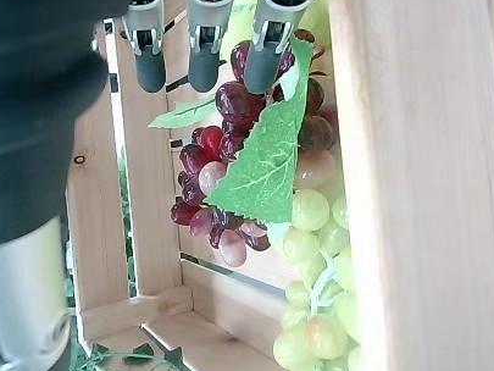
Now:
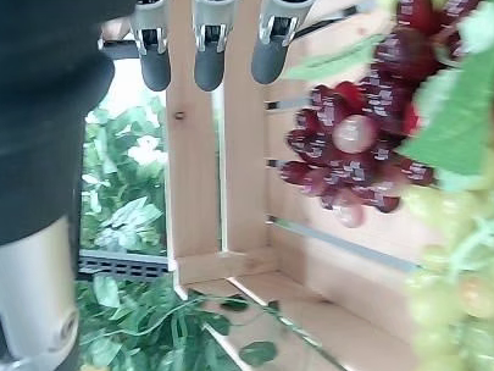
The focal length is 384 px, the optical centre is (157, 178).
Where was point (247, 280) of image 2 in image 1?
[158, 325]
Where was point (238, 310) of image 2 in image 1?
[141, 363]
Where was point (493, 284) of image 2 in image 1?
[334, 324]
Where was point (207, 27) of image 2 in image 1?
on the gripper
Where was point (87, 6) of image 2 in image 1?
on the gripper
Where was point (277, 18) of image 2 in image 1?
on the gripper
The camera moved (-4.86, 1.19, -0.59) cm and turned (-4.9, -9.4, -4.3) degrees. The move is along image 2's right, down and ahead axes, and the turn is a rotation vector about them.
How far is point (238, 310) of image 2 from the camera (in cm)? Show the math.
Match in image 1: (141, 363)
Lens distortion: small
With the camera's turn undone = (141, 363) rotated by (4.9, 9.4, 4.3) degrees = (191, 325)
Parallax in x = 191 - 238 = -47 px
Pixels from centre = 191 - 157 = 34 px
Depth = (focal length * move right - pixels from centre * move ahead) / parallax = (384 * (-4.86) - 34 * (-0.59)) / (-47) = (-1866.24 - (-20.06)) / (-47) = -1846.18 / (-47) = 39.3 cm
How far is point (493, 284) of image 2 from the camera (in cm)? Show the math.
Match in image 1: (334, 324)
Lens distortion: small
With the camera's turn undone = (334, 324) rotated by (4.9, 9.4, 4.3) degrees = (399, 315)
Parallax in x = 399 - 493 = -94 px
Pixels from centre = 399 - 157 = 242 px
Depth = (focal length * move right - pixels from centre * move ahead) / parallax = (384 * (-4.86) - 242 * (-0.59)) / (-94) = (-1866.24 - (-142.78)) / (-94) = -1723.46 / (-94) = 18.3 cm
